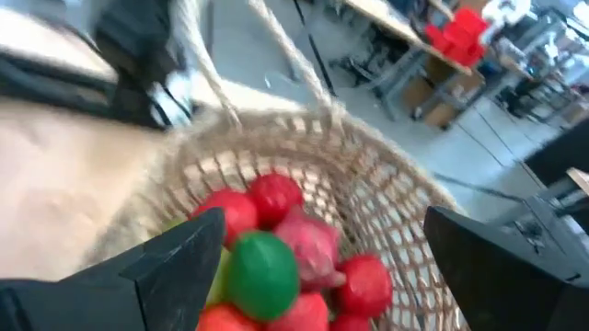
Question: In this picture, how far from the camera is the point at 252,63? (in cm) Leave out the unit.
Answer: 242.2

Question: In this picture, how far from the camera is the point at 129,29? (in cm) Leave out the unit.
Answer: 33.8

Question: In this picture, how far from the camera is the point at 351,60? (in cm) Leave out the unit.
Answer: 316.4

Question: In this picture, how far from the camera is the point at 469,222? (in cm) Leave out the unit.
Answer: 8.8

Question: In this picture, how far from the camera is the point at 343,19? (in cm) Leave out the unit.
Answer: 359.4

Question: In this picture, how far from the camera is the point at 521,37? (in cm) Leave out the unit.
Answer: 416.8

